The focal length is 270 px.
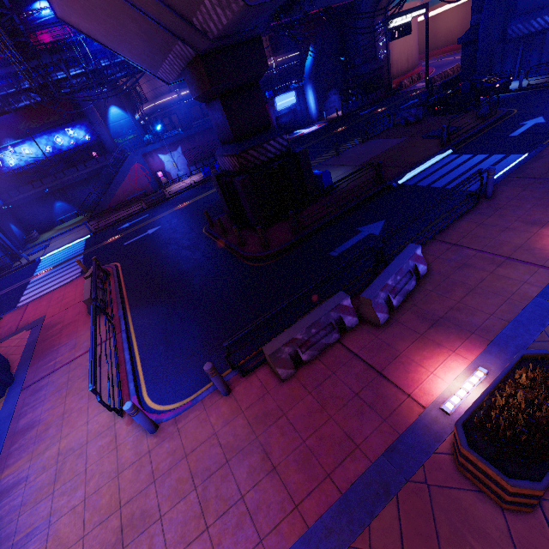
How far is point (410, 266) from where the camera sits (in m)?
7.39

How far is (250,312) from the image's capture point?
919 cm

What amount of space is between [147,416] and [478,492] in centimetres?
626

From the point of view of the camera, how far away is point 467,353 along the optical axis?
5625mm

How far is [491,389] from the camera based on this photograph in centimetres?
421

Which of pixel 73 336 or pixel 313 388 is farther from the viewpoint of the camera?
pixel 73 336

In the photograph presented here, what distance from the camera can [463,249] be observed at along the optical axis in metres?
8.18

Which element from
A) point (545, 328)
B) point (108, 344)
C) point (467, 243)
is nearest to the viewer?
point (545, 328)

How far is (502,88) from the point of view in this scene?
1920 cm

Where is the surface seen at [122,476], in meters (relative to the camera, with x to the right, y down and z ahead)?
(-3.22, 4.27, 5.80)

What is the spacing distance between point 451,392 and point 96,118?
4828 cm

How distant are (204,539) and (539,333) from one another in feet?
23.8

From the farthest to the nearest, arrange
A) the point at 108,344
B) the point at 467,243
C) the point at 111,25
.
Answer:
the point at 111,25 > the point at 108,344 > the point at 467,243

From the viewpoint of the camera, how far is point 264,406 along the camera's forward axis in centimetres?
609

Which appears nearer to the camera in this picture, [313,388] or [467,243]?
[313,388]

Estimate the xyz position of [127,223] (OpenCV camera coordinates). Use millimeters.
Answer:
(-13440, -4663, 25078)

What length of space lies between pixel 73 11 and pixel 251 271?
12.7 meters

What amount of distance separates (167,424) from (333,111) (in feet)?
144

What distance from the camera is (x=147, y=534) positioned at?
4.80m

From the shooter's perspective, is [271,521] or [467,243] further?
[467,243]

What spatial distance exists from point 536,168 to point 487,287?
753 cm

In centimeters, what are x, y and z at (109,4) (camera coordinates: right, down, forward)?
(-577, -942, 959)

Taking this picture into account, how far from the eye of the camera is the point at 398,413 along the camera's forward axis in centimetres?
512
